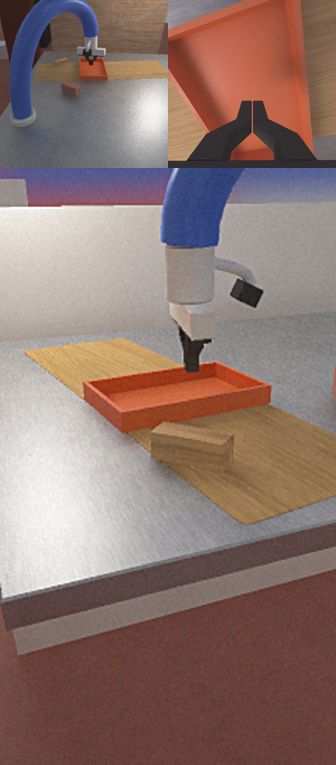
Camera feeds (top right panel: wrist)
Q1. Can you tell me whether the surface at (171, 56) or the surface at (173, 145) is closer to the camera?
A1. It looks like the surface at (171, 56) is nearer.

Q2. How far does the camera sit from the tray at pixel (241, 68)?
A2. It's about 4.9 inches away.

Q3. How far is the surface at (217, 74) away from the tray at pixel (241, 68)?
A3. Roughly 1.2 inches.

